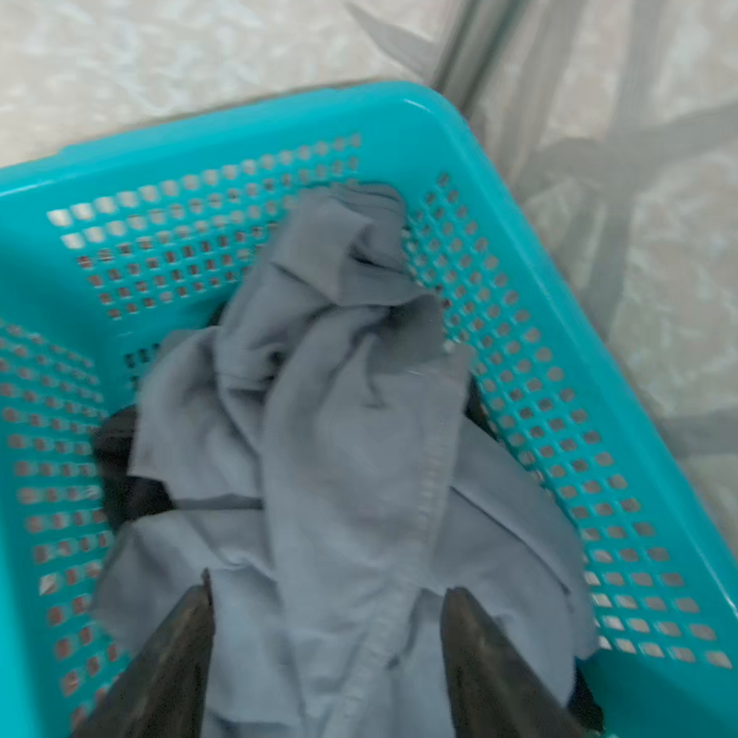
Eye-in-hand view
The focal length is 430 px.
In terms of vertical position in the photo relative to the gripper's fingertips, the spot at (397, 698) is further down.
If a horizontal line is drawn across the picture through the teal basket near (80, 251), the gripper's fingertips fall below it.
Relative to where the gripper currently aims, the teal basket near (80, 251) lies 4.8 inches to the left and 1.4 inches up.
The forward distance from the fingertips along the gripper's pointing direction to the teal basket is 6.3 inches.
